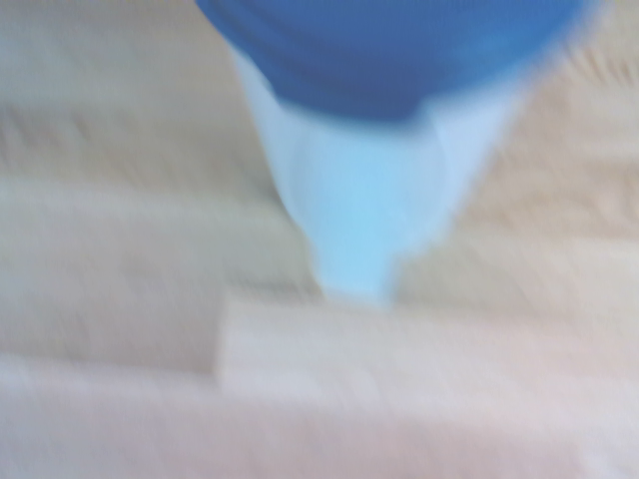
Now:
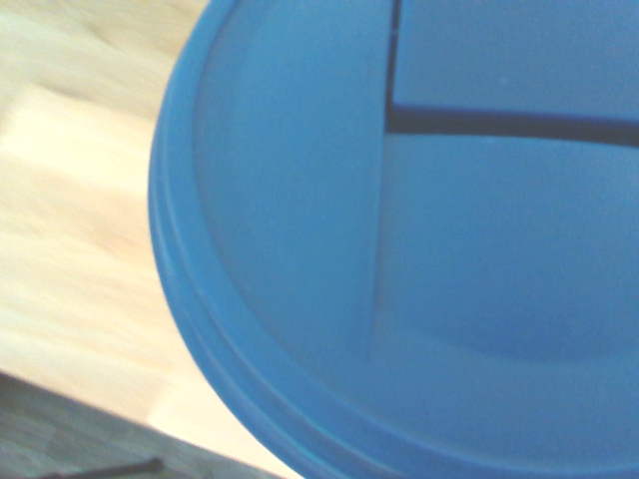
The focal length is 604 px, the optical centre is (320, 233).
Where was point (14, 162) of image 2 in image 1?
[272, 417]
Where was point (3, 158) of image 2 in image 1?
[255, 415]
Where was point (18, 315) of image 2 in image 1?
out of view
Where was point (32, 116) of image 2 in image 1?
[276, 348]
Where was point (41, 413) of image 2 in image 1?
out of view
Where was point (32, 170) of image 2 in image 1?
[299, 423]
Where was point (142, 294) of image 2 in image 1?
out of view
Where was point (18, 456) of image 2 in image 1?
out of view
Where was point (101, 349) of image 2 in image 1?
out of view
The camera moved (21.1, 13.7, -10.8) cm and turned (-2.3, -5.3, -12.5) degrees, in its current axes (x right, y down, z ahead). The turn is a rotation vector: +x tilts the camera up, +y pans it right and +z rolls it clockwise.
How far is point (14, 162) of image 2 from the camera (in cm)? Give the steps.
Same point in image 1: (272, 417)
Lens distortion: small
Corrected for the turn = (272, 417) rotated by (2.3, 5.3, 12.5) degrees = (292, 382)
Parallax in x = 292 - 14 = 278 px
Pixels from centre = 292 - 320 = -28 px
Depth = (focal length * move right - pixels from centre * move ahead) / parallax = (604 * 21.1 - (-28) * (-10.8)) / 278 = (12744.4 - 302.4) / 278 = 12442 / 278 = 44.8 cm
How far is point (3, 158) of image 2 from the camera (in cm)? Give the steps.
Same point in image 1: (255, 415)
Lens distortion: small
Corrected for the turn = (255, 415) rotated by (2.3, 5.3, 12.5) degrees = (277, 376)
Parallax in x = 277 - 3 = 274 px
Pixels from centre = 277 - 320 = -43 px
Depth = (focal length * move right - pixels from centre * move ahead) / parallax = (604 * 21.1 - (-43) * (-10.8)) / 274 = (12744.4 - 464.4) / 274 = 12280 / 274 = 44.8 cm
